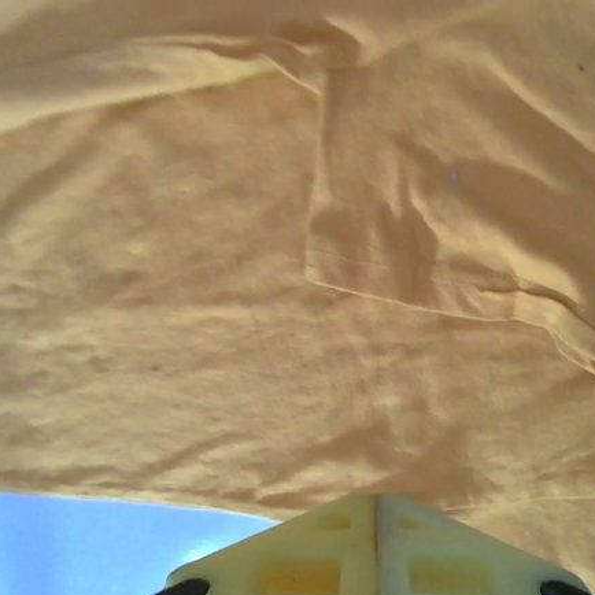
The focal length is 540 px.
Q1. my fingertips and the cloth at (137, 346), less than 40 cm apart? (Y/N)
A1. Y.

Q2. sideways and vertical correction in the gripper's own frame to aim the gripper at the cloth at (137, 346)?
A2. Left 11.8 cm / down 5.7 cm.

